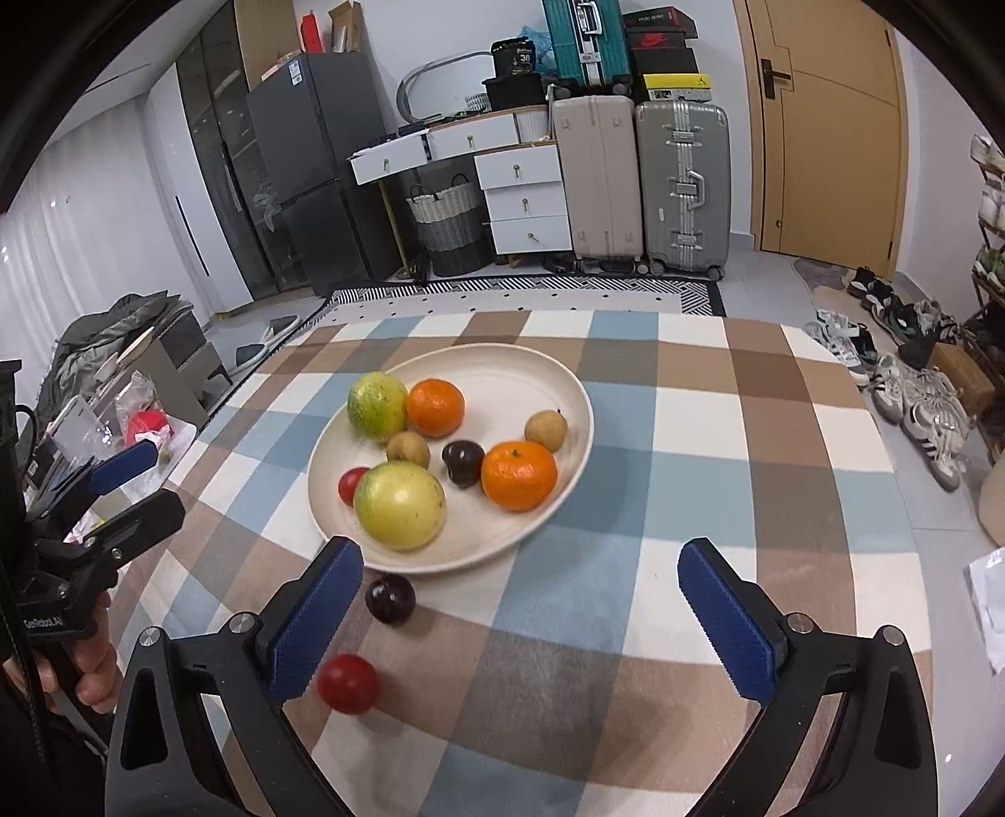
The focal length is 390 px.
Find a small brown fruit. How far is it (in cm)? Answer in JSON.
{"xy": [546, 429], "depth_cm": 25.3}
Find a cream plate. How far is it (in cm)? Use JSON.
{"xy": [507, 384], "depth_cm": 32.6}
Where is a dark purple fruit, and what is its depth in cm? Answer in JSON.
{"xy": [392, 594], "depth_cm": 19.2}
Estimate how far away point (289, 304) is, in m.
2.375
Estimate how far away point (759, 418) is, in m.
0.260
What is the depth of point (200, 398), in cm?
142.7
